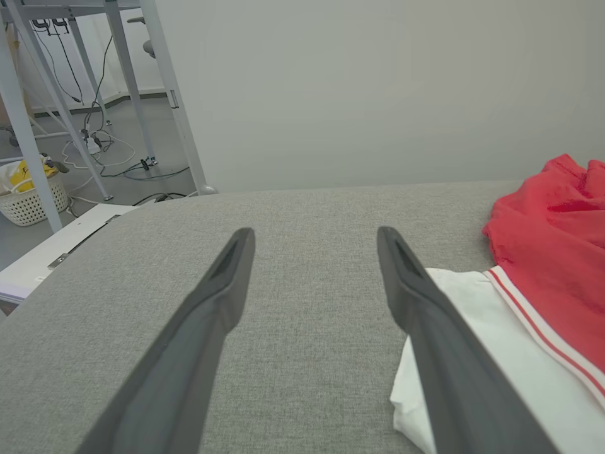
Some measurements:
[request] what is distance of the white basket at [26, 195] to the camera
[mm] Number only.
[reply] 1112
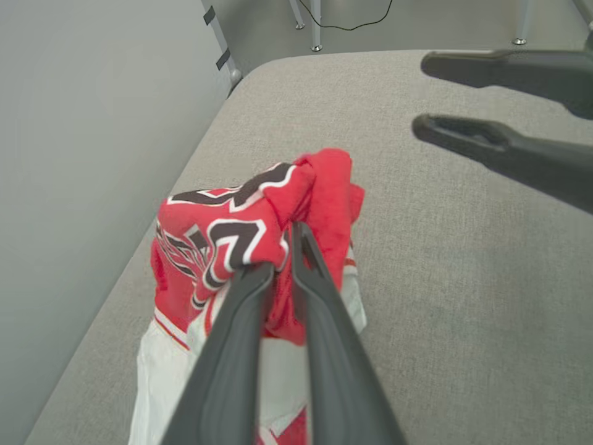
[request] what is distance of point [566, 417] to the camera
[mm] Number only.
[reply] 211
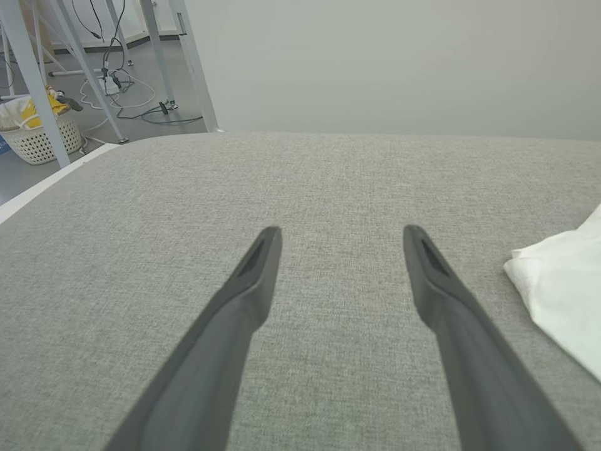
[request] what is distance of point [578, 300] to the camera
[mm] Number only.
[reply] 146
